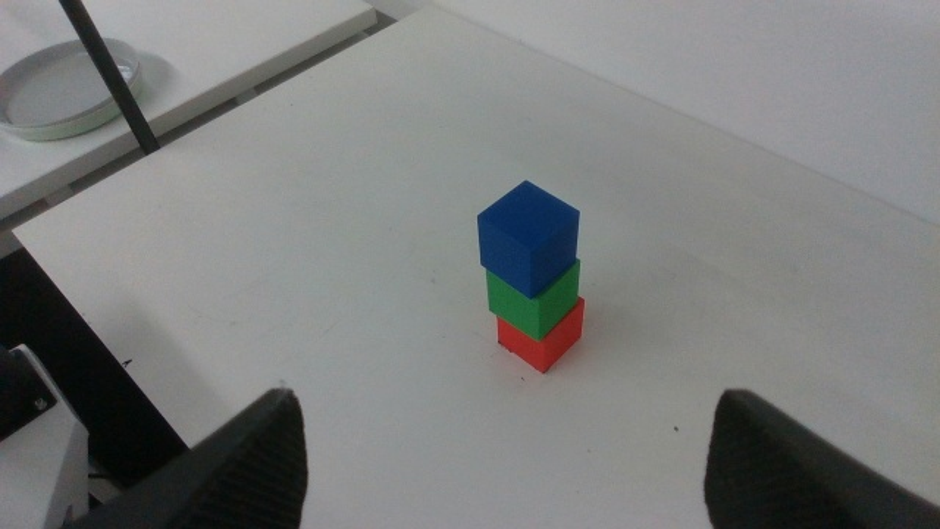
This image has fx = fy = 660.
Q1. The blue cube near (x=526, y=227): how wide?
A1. 0.071 m

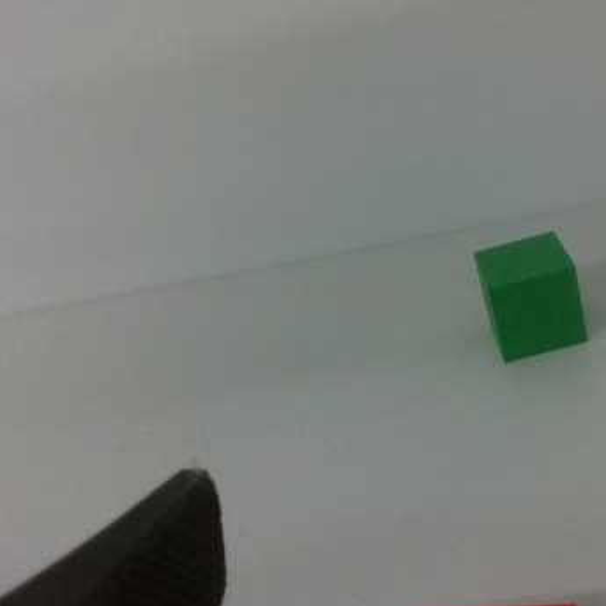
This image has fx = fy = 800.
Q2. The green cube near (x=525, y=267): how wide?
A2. 0.050 m

